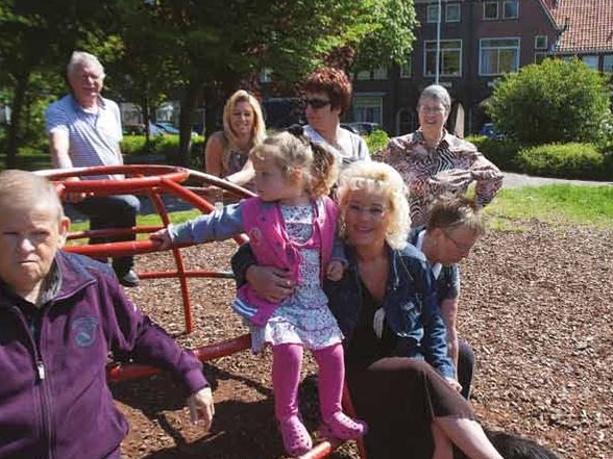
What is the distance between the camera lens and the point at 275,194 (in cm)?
237

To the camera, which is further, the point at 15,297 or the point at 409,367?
the point at 409,367

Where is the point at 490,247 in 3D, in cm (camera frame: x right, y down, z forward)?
(251, 24, 777)

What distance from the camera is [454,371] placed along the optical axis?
2.46m

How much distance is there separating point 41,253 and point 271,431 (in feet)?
6.12

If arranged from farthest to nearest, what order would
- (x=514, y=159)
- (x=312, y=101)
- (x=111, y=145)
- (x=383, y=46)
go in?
(x=383, y=46), (x=514, y=159), (x=111, y=145), (x=312, y=101)

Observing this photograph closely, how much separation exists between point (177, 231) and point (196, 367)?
1.80 ft

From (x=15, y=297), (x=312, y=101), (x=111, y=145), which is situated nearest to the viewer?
(x=15, y=297)

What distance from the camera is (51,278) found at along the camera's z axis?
1.77 m

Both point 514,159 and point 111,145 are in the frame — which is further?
point 514,159

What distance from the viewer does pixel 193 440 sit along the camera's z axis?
10.2 ft

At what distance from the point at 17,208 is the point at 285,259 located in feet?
3.27

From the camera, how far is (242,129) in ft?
14.4

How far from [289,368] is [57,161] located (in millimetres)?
2418

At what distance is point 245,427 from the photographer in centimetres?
320

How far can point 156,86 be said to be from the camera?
17954 millimetres

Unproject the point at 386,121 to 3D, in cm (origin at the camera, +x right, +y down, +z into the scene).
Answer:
(534, -719, 3881)

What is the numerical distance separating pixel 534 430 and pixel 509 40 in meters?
34.4

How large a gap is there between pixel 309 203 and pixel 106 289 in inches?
34.3

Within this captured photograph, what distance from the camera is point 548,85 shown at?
753 inches

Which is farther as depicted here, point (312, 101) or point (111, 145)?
point (111, 145)

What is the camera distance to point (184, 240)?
7.69ft

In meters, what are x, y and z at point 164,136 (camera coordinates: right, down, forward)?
(-7.59, -5.06, 33.69)
